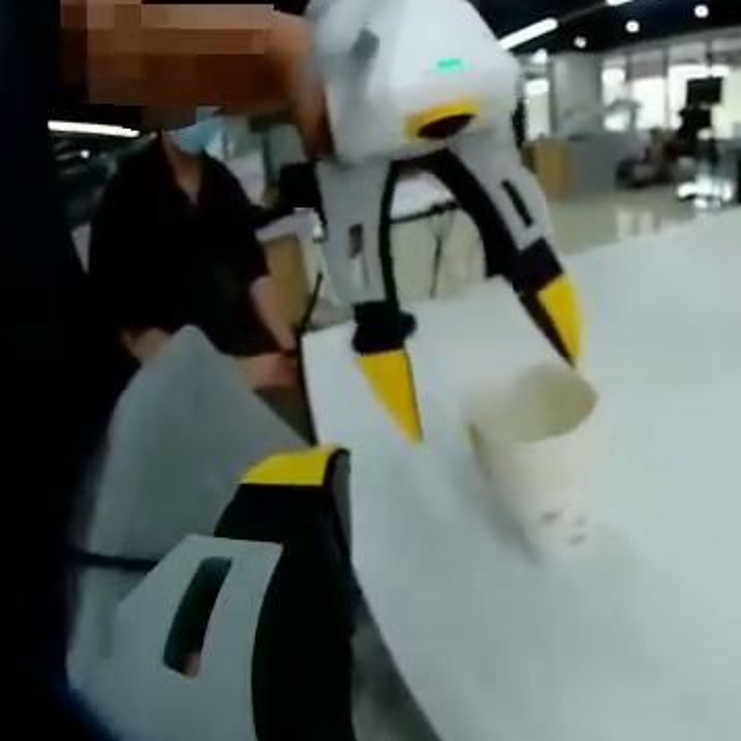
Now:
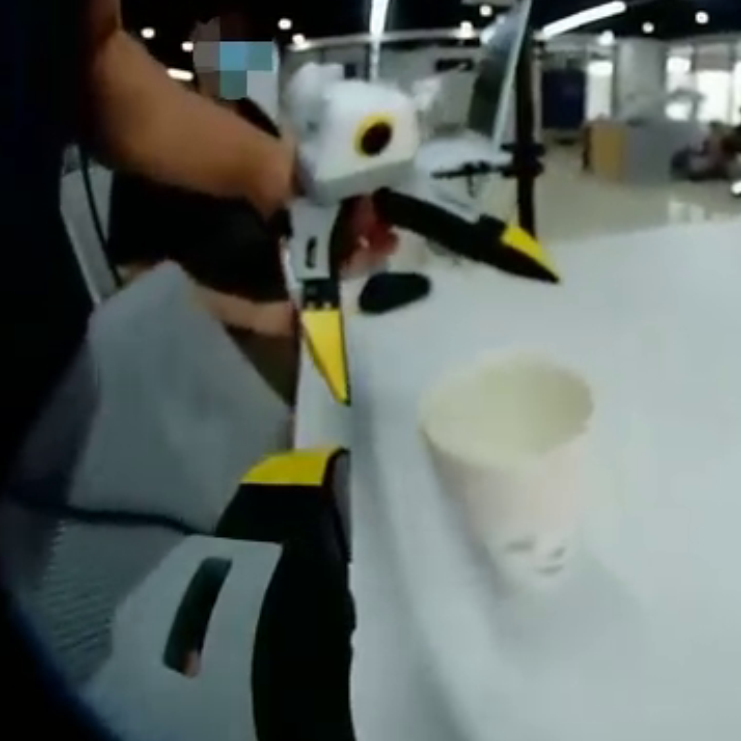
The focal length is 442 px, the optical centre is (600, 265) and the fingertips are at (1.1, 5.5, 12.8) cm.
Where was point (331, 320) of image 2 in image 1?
[392, 357]
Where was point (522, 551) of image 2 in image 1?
[552, 521]
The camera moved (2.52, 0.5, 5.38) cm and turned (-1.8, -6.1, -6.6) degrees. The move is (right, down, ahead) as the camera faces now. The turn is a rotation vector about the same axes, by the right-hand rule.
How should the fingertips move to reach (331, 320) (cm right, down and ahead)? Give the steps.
Match in image 1: (392, 357)
Lens distortion: too large to triangulate
Estimated depth ≈ 19.0 cm
Right of the camera ≈ -13.5 cm
Down from the camera ≈ 2.8 cm
From the fingertips = (right, down, depth) − fingertips = (-13.5, 2.8, 19.0) − (1.1, 5.5, 12.8) = (-14.6, -2.7, 6.2) cm
Between the fingers? no
